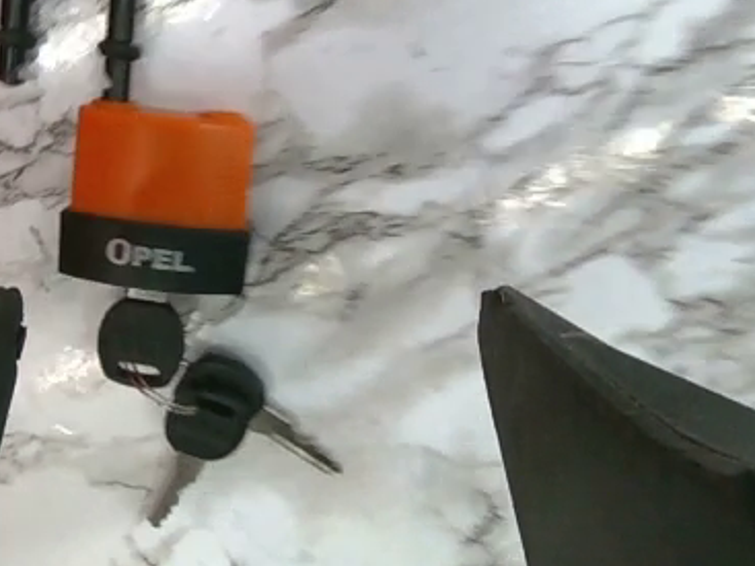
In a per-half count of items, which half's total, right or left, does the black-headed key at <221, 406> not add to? Right
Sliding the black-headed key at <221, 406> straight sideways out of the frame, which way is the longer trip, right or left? Right
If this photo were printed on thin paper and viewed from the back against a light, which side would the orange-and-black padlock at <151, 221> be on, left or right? Right
